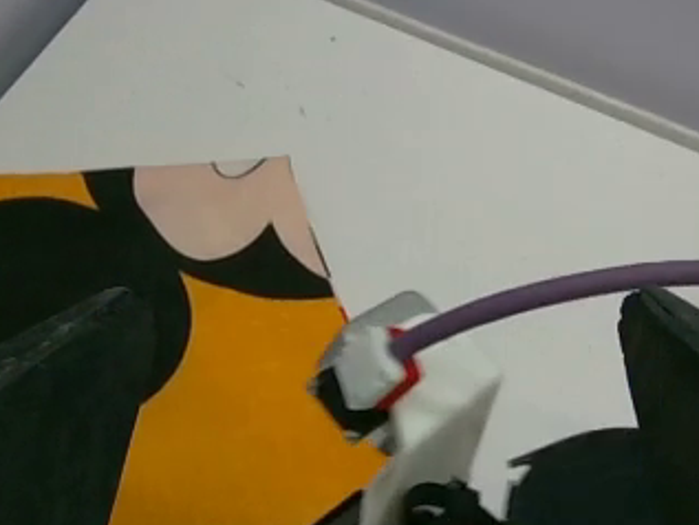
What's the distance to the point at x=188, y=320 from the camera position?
50.0 cm
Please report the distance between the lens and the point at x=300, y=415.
48.4 cm
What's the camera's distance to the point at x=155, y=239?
52.4 cm
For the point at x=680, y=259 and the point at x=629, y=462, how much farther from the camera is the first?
42.9 cm
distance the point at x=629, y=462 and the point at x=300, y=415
29.4 cm
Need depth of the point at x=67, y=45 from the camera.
61.5 cm
